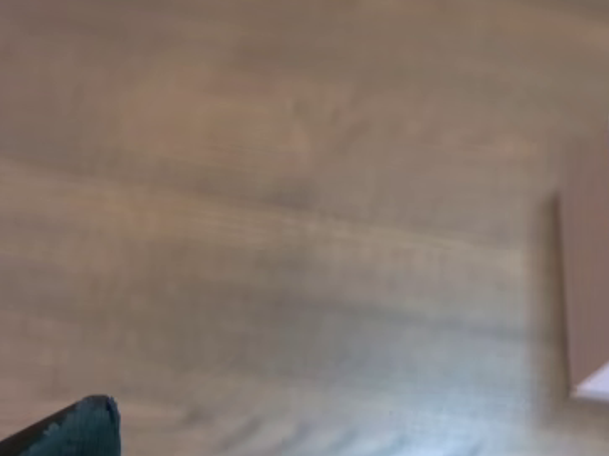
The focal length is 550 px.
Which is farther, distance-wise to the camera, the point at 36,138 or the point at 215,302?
the point at 36,138

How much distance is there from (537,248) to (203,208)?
0.269 meters

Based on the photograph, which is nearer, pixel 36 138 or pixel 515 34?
pixel 36 138

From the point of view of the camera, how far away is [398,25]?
58.2 cm

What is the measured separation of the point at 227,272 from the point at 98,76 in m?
0.241

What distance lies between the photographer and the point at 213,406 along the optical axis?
0.355m

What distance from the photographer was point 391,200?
449 mm

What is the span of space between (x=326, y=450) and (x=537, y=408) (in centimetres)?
14.5

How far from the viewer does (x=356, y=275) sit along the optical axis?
16.10 inches

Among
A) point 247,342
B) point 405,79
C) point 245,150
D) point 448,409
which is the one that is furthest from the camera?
point 405,79

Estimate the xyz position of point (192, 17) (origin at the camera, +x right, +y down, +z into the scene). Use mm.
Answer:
(-112, -214, 577)

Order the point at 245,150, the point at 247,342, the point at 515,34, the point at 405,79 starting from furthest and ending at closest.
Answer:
the point at 515,34 → the point at 405,79 → the point at 245,150 → the point at 247,342

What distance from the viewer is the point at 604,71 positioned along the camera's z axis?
1.812 feet

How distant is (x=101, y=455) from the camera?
96mm

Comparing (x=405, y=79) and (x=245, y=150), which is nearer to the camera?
(x=245, y=150)

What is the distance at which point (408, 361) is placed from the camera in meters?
0.371

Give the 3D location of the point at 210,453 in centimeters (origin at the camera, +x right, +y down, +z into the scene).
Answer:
(-5.5, 13.6, 34.0)

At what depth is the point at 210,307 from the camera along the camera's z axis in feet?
1.293

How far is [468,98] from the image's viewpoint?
522 millimetres

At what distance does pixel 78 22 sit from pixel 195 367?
38.0 centimetres

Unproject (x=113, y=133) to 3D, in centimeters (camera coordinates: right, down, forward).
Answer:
(-15.7, -7.9, 48.4)

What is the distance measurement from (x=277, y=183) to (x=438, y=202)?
0.442ft

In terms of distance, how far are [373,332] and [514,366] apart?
0.338ft
